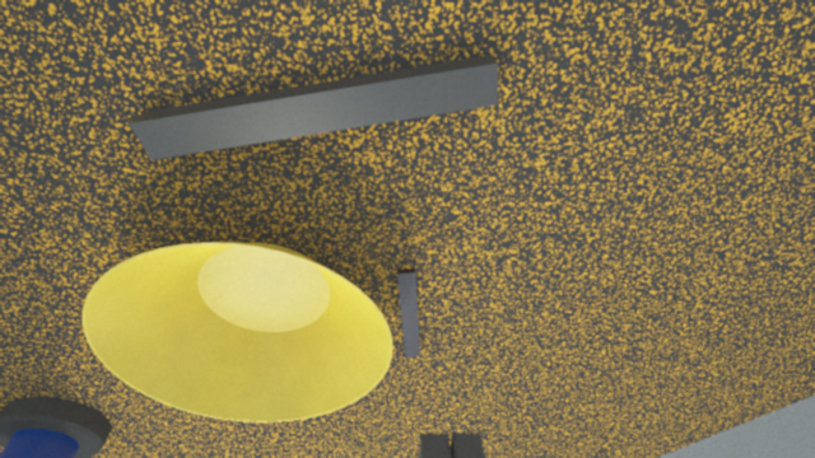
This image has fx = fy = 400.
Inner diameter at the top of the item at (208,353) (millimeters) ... 176
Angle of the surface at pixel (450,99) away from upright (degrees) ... 90
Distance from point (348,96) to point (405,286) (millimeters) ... 147
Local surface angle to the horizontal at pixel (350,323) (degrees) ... 49
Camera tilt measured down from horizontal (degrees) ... 51
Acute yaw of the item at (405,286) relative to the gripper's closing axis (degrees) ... 86
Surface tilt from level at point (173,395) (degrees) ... 51
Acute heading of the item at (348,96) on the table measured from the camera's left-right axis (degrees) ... 8
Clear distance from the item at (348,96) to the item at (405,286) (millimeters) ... 116
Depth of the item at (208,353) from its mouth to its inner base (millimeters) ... 50
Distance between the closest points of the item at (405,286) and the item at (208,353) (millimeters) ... 36
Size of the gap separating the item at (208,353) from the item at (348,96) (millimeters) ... 46
